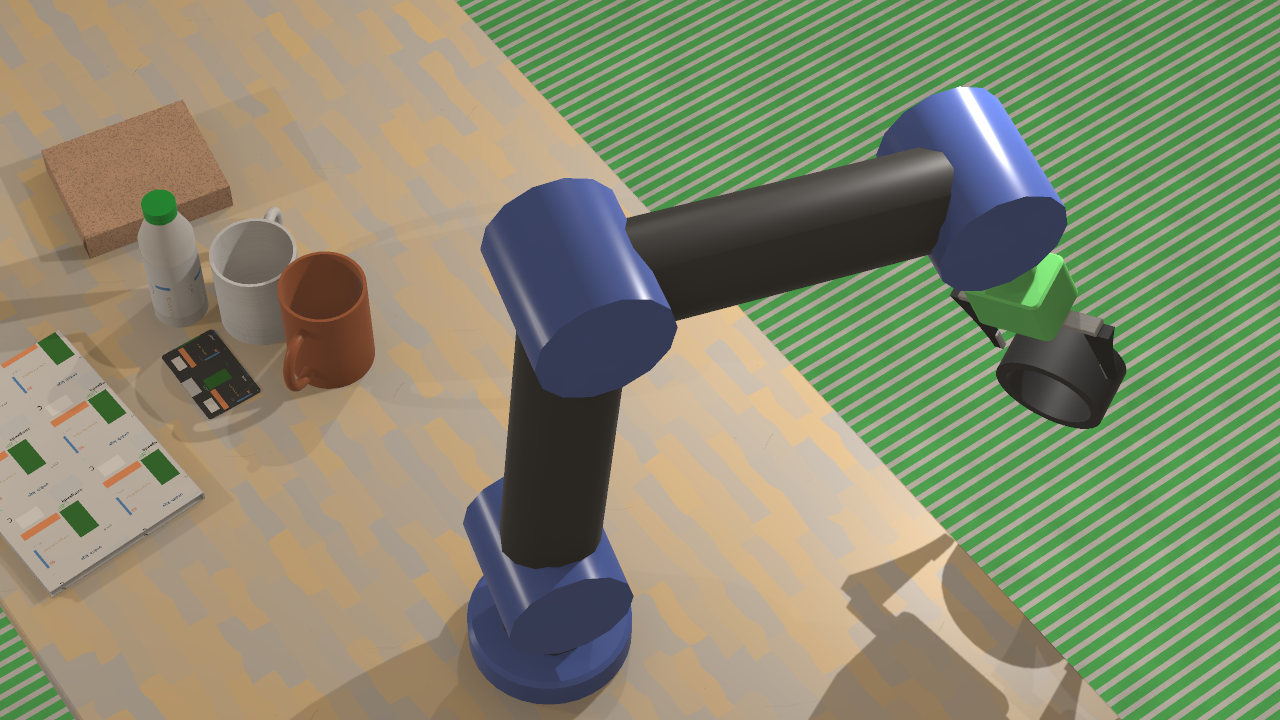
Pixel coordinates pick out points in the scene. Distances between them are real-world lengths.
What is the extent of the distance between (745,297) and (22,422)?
768mm

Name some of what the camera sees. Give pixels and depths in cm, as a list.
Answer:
- card (211, 374): 231.8 cm
- bottle (171, 262): 227.2 cm

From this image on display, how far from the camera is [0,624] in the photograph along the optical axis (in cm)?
292.2

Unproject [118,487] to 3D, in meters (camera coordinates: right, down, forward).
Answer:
(-0.451, 0.110, 2.236)

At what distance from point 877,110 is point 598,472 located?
155.6 centimetres

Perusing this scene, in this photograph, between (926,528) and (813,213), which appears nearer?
(813,213)

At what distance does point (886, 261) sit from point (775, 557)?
414 mm

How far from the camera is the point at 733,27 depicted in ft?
11.388

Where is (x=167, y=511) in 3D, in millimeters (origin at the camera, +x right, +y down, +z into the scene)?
(-406, 130, 2222)

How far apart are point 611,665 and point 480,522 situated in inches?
6.73

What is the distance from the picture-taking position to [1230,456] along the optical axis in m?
3.073

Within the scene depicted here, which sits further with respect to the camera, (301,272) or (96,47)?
(96,47)

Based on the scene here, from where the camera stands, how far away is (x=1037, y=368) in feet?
6.865

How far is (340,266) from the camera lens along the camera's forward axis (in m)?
2.285

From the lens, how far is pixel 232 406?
2.298 meters

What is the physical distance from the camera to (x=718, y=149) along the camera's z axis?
334.5 centimetres

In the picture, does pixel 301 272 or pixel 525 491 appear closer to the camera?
pixel 525 491

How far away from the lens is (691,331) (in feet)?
7.718
